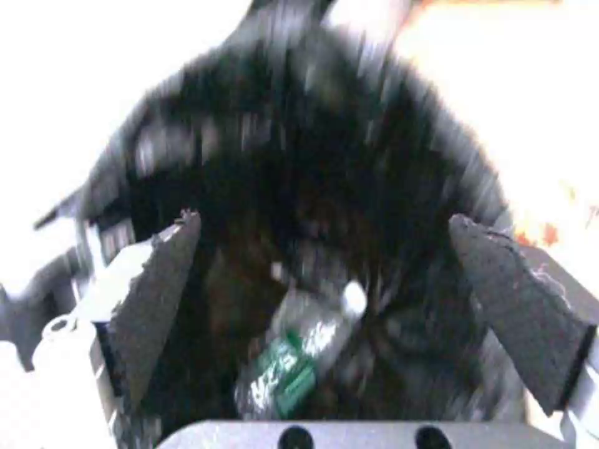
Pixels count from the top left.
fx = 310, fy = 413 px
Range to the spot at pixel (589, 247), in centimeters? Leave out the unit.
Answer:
47.7
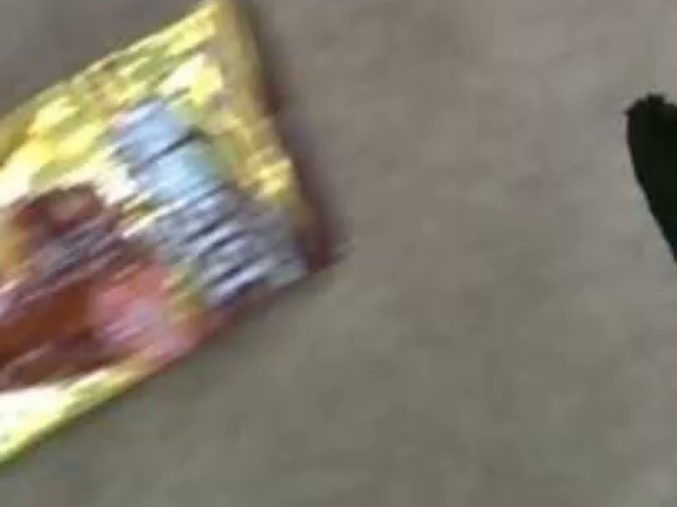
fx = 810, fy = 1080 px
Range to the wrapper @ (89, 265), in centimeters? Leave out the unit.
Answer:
23.8
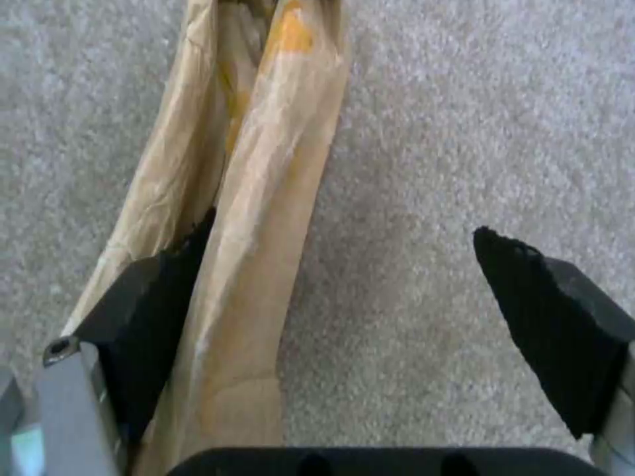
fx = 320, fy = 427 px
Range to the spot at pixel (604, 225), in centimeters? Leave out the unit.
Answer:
18.4
